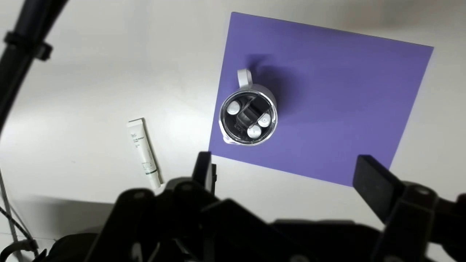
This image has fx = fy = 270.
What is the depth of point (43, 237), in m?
0.643
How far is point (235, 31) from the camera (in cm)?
45.5
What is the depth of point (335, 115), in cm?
46.9
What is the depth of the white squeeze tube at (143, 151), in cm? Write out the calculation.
Actual size ≈ 14.2 cm
Edges: (133, 120), (156, 188)
Size in pixels = √((156 − 133)² + (188 − 120)²) = 72 px
Distance = focal length × actual size / size in pixels = 270 × 14.2 / 72 = 53.2 cm
